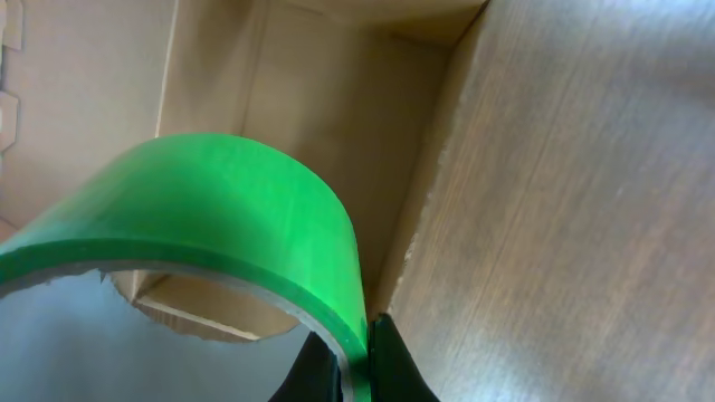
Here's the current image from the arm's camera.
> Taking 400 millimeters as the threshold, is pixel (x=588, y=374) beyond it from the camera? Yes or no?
No.
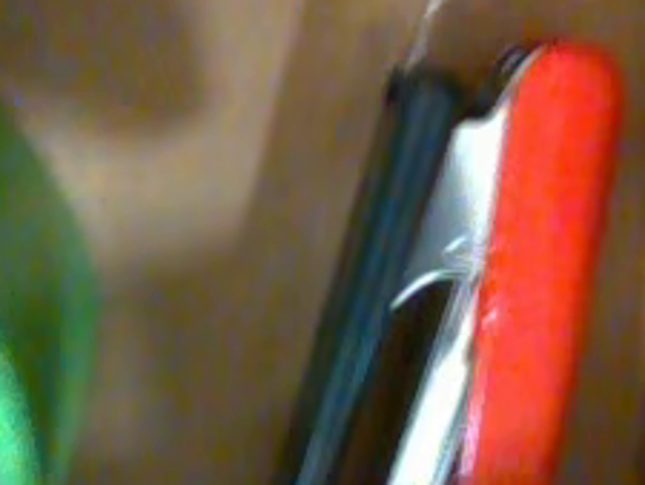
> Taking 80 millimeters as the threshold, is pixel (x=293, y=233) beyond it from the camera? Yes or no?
Yes.
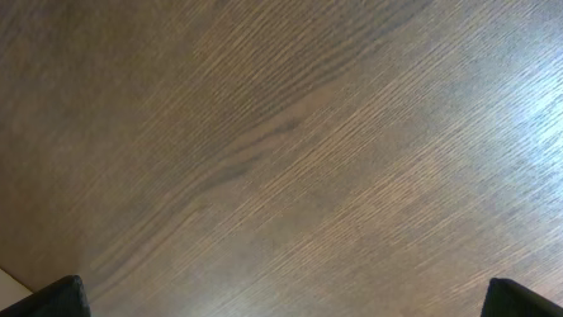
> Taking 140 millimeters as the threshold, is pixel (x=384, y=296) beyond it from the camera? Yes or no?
Yes.
